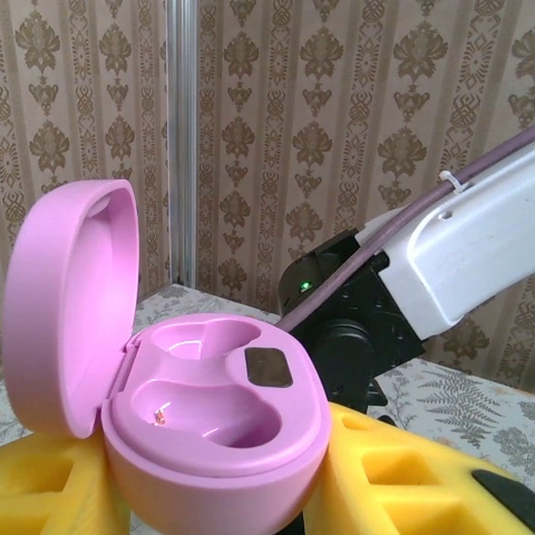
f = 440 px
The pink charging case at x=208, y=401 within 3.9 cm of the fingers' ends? Yes
